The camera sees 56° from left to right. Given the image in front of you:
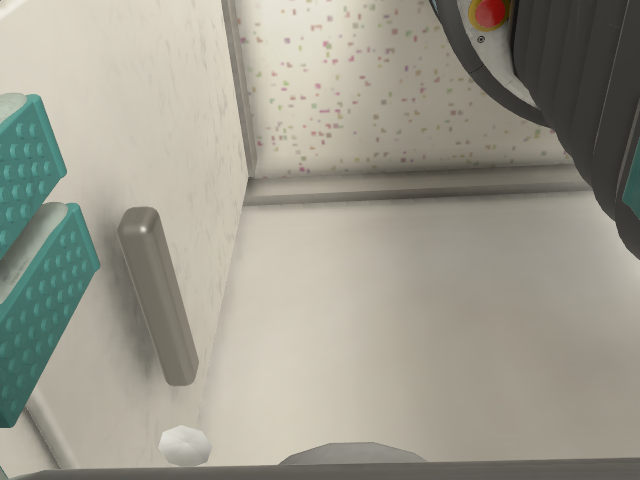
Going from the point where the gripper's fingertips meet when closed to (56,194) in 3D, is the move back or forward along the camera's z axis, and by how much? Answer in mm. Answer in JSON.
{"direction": "forward", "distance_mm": 213}

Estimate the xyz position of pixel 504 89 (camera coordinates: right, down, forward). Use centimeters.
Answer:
(23.0, -18.7, 75.5)

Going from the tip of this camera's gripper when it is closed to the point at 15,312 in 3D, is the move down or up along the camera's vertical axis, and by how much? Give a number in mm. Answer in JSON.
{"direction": "down", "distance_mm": 28}

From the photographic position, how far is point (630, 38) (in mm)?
417

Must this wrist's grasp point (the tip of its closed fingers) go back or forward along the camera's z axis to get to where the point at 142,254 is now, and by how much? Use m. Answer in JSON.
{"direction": "forward", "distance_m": 0.268}

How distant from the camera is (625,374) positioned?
735 mm

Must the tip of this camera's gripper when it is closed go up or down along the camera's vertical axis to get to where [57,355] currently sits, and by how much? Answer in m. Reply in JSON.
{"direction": "down", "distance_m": 0.079}

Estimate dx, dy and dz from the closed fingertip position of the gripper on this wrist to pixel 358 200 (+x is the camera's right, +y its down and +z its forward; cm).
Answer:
(6.3, -5.6, 94.3)

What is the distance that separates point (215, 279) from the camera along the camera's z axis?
2.411 feet

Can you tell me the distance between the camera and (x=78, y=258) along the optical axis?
0.14 metres

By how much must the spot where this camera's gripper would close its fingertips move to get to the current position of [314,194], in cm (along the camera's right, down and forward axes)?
(-1.5, -6.6, 93.7)

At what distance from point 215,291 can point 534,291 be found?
0.45 m

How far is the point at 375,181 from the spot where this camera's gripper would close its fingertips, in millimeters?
963

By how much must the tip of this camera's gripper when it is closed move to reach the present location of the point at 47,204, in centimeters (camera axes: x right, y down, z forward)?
(-6.6, 0.6, 0.3)

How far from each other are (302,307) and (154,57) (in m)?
0.44

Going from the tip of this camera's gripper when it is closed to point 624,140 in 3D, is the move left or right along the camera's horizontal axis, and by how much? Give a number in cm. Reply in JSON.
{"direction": "right", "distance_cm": 21.8}

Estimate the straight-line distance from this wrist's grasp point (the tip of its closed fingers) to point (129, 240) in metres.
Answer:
0.29

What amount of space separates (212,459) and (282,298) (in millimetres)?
269

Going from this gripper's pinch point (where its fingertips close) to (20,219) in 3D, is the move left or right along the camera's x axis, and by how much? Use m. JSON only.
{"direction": "left", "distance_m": 0.062}

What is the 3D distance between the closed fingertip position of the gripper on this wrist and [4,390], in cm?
7.8
